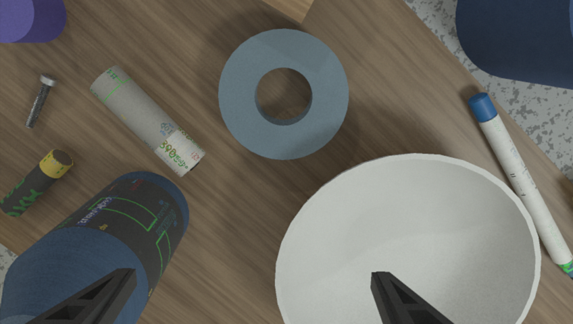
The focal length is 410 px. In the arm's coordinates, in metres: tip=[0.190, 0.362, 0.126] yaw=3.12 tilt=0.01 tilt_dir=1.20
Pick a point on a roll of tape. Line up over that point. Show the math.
Roll of tape: pixel (271, 129)
Where the gripper would land: (269, 172)
Error right in the image ≈ 0.001 m
Error up in the image ≈ 0.031 m
Image right, in the arm's axes = (cos(yaw), sin(yaw)) = (cos(3.12), sin(3.12)) = (-1.000, 0.022)
Image up, in the arm's axes = (-sin(yaw), cos(yaw)) = (-0.022, -1.000)
Move = error right × image right + error up × image up = 0.001 × (-1.000, 0.022) + 0.031 × (-0.022, -1.000) = (-0.002, -0.031) m
Goal = tip + move = (0.190, 0.362) + (-0.002, -0.031) = (0.188, 0.331) m
Distance to move = √((-0.002)² + (-0.031)²) = 0.031 m
Lined up already (within 0.02 m)? 0.031 ≥ 0.02, so no
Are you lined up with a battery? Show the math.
Battery: pixel (147, 120)
Where the gripper would land: (269, 172)
Error right in the image ≈ -0.067 m
Error up in the image ≈ 0.036 m
Image right, in the arm's axes = (cos(yaw), sin(yaw)) = (cos(3.12), sin(3.12)) = (-1.000, 0.022)
Image up, in the arm's axes = (-sin(yaw), cos(yaw)) = (-0.022, -1.000)
Move = error right × image right + error up × image up = -0.067 × (-1.000, 0.022) + 0.036 × (-0.022, -1.000) = (0.066, -0.037) m
Goal = tip + move = (0.190, 0.362) + (0.066, -0.037) = (0.256, 0.325) m
Distance to move = √(0.066² + (-0.037)²) = 0.076 m
Lined up (within 0.02 m)? 0.076 ≥ 0.02, so no
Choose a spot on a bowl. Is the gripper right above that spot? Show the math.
Bowl: pixel (413, 238)
Where the gripper would land: (269, 172)
Error right in the image ≈ 0.093 m
Error up in the image ≈ -0.042 m
Image right, in the arm's axes = (cos(yaw), sin(yaw)) = (cos(3.12), sin(3.12)) = (-1.000, 0.022)
Image up, in the arm's axes = (-sin(yaw), cos(yaw)) = (-0.022, -1.000)
Move = error right × image right + error up × image up = 0.093 × (-1.000, 0.022) + (-0.042) × (-0.022, -1.000) = (-0.092, 0.044) m
Goal = tip + move = (0.190, 0.362) + (-0.092, 0.044) = (0.098, 0.406) m
Distance to move = √((-0.092)² + 0.044²) = 0.102 m
Lined up (within 0.02 m)? 0.102 ≥ 0.02, so no
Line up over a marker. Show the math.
Marker: pixel (521, 179)
Where the gripper would land: (269, 172)
Error right in the image ≈ 0.152 m
Error up in the image ≈ 0.001 m
Image right, in the arm's axes = (cos(yaw), sin(yaw)) = (cos(3.12), sin(3.12)) = (-1.000, 0.022)
Image up, in the arm's axes = (-sin(yaw), cos(yaw)) = (-0.022, -1.000)
Move = error right × image right + error up × image up = 0.152 × (-1.000, 0.022) + 0.001 × (-0.022, -1.000) = (-0.152, 0.002) m
Goal = tip + move = (0.190, 0.362) + (-0.152, 0.002) = (0.038, 0.364) m
Distance to move = √((-0.152)² + 0.002²) = 0.152 m
Lined up already (within 0.02 m)? 0.152 ≥ 0.02, so no
